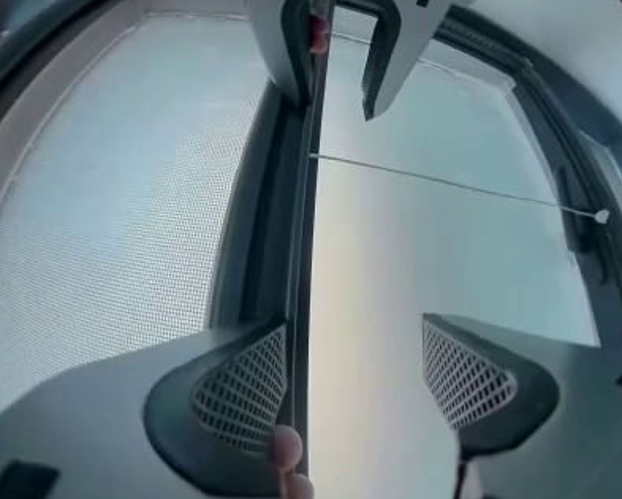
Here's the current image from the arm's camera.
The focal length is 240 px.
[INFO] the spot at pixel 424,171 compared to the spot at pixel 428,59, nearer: spot at pixel 424,171
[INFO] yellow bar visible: NO
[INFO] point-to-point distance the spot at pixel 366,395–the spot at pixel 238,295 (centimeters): 12.7
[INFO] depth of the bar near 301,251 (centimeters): 11.5
